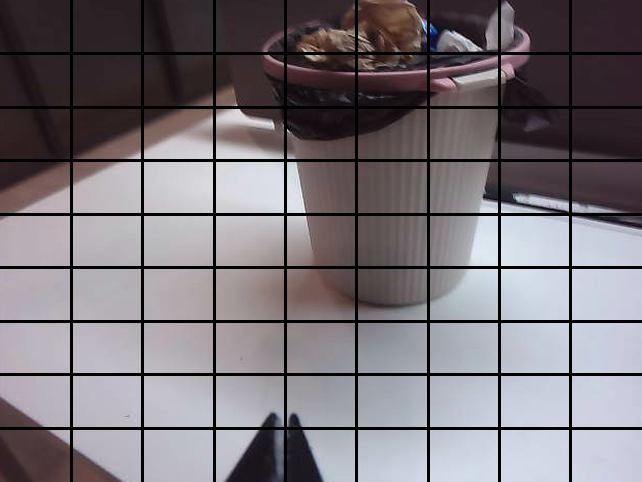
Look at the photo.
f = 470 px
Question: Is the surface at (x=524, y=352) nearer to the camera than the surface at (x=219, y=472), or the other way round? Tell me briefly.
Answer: The surface at (x=219, y=472) is closer to the camera.

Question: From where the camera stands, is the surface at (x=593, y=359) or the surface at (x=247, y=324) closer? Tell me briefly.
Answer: The surface at (x=593, y=359), it seems.

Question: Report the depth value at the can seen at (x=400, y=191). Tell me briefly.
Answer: It's about 16.6 inches away.

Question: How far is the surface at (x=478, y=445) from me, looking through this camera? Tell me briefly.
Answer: Maybe 14.6 inches.

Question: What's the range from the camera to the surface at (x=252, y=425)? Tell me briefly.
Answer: Looks like 15.8 inches.

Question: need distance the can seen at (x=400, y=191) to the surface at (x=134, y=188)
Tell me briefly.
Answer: They're about 22.4 inches apart.

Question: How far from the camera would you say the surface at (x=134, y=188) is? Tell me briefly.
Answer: About 32.5 inches from the camera.

